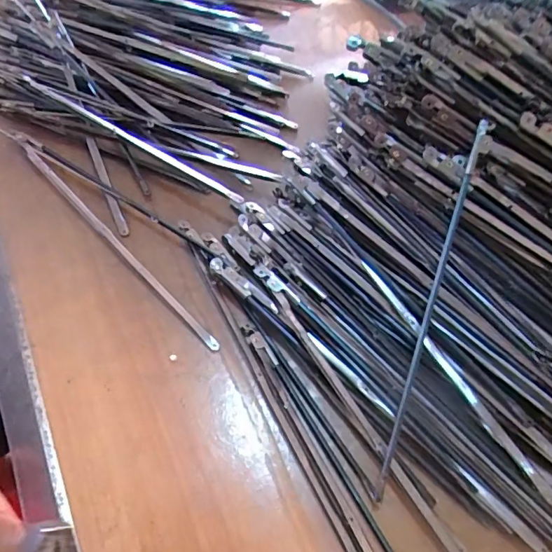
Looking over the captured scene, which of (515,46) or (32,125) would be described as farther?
(32,125)

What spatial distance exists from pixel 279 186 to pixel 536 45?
14.4 cm

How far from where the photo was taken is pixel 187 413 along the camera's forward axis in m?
0.22

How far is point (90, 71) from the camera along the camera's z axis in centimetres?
32.5

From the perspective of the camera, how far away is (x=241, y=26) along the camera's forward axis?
0.39 metres

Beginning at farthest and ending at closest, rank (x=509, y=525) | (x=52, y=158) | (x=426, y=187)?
(x=52, y=158) → (x=426, y=187) → (x=509, y=525)

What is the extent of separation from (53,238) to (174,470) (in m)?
0.14

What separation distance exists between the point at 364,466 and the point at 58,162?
0.24 m

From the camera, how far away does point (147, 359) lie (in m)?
0.23

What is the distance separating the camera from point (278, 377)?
0.762ft

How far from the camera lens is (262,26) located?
1.280ft

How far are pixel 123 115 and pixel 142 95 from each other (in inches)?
1.02

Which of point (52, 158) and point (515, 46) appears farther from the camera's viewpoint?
point (52, 158)

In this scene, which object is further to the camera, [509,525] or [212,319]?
[212,319]

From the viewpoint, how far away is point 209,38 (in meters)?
0.36

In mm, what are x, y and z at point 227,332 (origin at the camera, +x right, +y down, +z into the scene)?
(-24, 28, 244)

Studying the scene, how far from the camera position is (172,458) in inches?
8.40

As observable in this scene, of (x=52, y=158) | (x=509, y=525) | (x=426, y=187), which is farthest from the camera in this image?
(x=52, y=158)

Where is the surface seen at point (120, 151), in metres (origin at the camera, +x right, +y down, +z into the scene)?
(-0.095, -0.076, 0.300)

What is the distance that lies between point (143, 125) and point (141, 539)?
22.6 centimetres

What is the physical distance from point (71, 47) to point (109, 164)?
0.09 m

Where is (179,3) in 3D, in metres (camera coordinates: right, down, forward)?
(-0.076, -0.216, 0.389)

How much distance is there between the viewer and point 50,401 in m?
0.22
